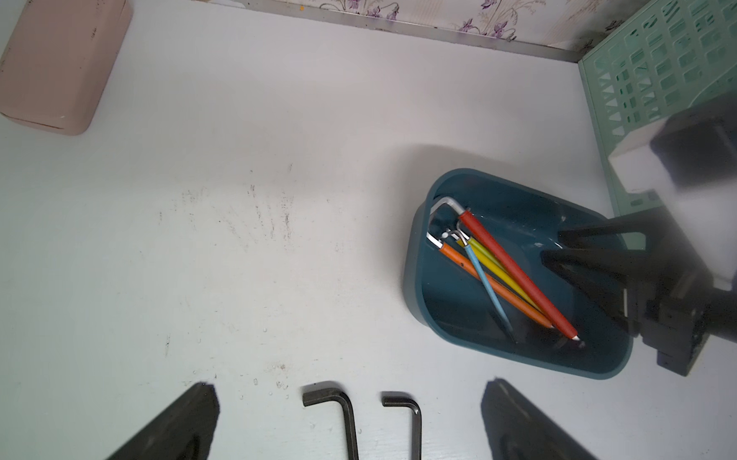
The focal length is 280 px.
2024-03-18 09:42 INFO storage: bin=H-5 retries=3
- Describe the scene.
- A dark teal container holding several colourful tools sits on a scuffed white surface, with a robotic gripper reaching in from the right. Two dark, bent metal rods lie near the bottom edge. A pink object is in the top left corner, and a pale green perforated basket is at the top right.
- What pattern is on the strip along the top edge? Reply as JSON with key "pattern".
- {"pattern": "purple flowers"}
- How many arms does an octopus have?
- Eight arms
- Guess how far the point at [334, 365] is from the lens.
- 0.286m
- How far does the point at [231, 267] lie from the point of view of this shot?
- 0.280m
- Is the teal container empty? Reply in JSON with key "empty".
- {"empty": false}
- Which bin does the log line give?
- H-5
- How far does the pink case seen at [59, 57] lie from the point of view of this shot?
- 0.253m
